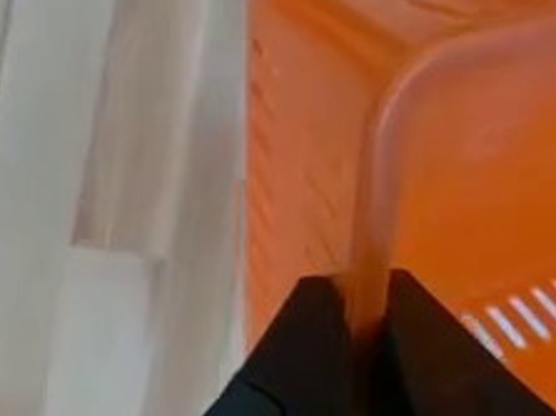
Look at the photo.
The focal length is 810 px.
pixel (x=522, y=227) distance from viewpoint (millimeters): 192
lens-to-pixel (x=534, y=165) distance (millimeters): 184
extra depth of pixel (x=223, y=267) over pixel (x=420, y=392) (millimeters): 313
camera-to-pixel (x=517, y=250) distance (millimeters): 194
